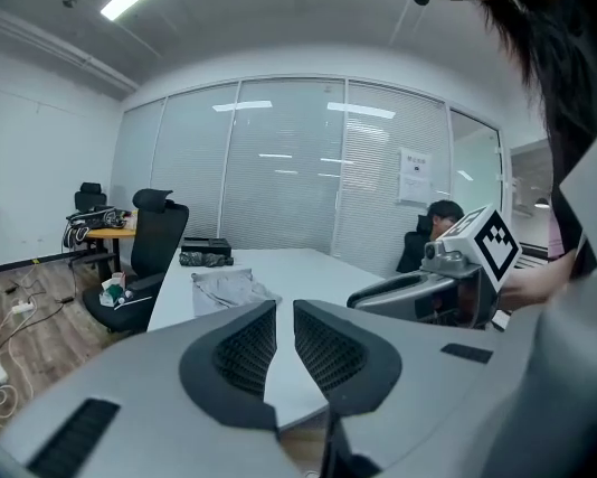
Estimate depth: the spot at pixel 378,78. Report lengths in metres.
1.181 metres.
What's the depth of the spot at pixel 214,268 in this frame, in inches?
28.5 inches.
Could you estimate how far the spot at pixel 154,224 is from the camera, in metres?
0.902 metres.
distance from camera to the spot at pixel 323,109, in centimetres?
127.7 centimetres.
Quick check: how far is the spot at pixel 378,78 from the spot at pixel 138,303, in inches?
104.1 inches.
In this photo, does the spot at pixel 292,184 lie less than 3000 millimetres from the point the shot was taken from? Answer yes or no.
Yes.
